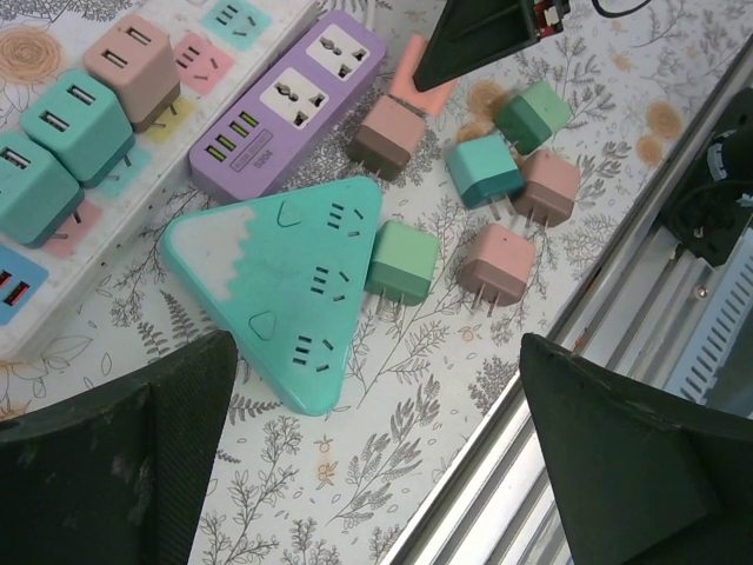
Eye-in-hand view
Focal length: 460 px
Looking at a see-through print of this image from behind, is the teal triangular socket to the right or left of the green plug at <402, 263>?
Right.
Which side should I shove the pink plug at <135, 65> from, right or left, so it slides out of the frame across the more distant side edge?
Left.
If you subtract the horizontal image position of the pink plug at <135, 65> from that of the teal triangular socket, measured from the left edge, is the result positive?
Yes.
